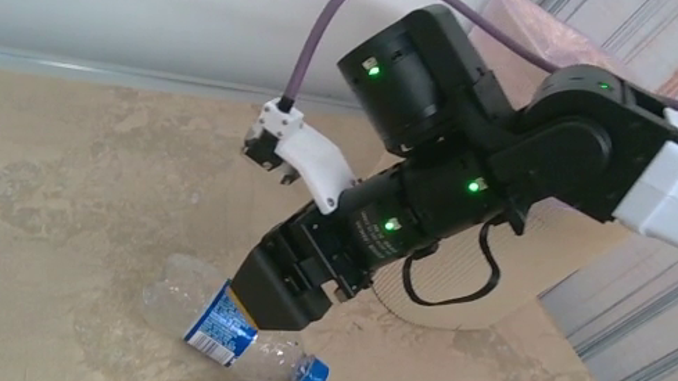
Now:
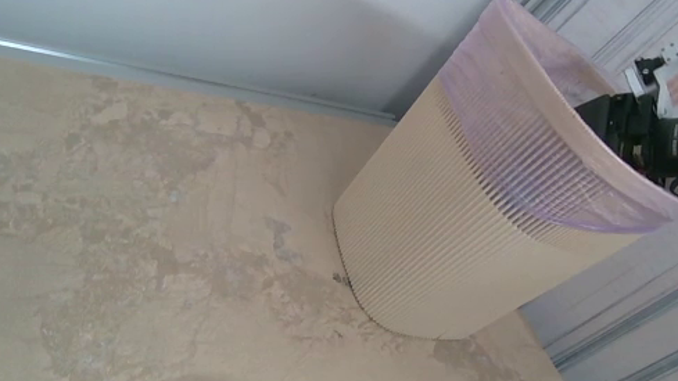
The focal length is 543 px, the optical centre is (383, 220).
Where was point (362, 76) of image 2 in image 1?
hidden
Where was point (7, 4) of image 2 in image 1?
[33, 23]
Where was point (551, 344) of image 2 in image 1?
[574, 332]
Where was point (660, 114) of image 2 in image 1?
moved
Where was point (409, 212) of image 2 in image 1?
hidden
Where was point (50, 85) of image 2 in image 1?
[75, 97]
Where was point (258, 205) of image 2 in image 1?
[276, 204]
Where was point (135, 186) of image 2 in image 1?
[157, 190]
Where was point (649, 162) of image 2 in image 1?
moved
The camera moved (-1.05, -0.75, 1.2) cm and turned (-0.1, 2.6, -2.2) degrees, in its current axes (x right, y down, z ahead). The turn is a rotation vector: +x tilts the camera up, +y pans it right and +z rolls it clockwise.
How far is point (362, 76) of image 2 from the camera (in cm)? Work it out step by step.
Same point in image 1: hidden, so can't triangulate
Depth ≈ 91.6 cm
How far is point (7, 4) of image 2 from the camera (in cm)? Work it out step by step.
Same point in image 1: (33, 23)
Lens distortion: small
With the camera's turn undone = (33, 23) rotated by (0.1, -2.6, 2.2) degrees = (5, 2)
Shift in x = 5 − 7 = -2 px, too small to triangulate
Depth ≈ 55.2 cm
